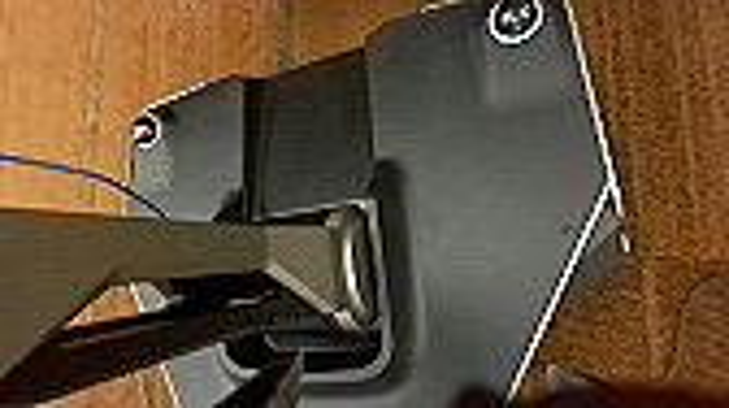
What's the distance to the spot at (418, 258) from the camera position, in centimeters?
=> The spot at (418, 258) sits about 39.3 centimeters away.
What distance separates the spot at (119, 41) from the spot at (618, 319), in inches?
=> Roughly 51.2 inches.
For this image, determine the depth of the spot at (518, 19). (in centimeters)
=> That's 40.6 centimeters.
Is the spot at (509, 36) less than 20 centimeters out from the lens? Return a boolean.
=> False
